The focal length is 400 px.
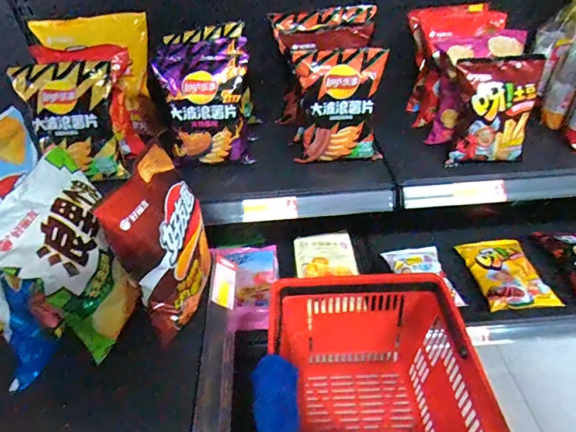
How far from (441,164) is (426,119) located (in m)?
0.134

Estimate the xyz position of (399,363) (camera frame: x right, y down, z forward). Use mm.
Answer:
(234, 310, 855)

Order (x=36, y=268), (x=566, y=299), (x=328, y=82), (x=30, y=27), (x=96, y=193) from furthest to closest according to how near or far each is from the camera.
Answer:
(x=566, y=299), (x=30, y=27), (x=328, y=82), (x=96, y=193), (x=36, y=268)

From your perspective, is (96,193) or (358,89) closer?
(96,193)

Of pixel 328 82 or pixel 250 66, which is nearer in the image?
pixel 328 82

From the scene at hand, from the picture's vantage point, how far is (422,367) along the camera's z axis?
2.527 ft

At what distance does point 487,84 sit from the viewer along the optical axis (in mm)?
657

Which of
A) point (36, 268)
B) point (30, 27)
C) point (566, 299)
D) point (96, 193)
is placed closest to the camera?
point (36, 268)

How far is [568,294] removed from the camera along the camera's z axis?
2.793ft

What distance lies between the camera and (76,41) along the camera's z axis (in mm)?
759

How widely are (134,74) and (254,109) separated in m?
0.253

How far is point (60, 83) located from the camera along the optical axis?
25.95 inches

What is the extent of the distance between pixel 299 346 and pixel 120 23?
0.739 m

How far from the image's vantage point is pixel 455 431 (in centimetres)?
63.8

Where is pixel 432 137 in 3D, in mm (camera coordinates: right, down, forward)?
(279, -152, 779)

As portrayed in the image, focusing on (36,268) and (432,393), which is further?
(432,393)

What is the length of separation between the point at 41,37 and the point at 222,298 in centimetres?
62.0

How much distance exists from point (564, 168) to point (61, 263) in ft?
2.599

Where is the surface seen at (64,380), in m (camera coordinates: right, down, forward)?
(-0.262, 0.192, 0.472)

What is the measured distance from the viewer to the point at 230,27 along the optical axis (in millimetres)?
809

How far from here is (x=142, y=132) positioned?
32.81 inches

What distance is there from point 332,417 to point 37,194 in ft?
2.164

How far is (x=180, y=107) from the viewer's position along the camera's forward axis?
2.246 ft
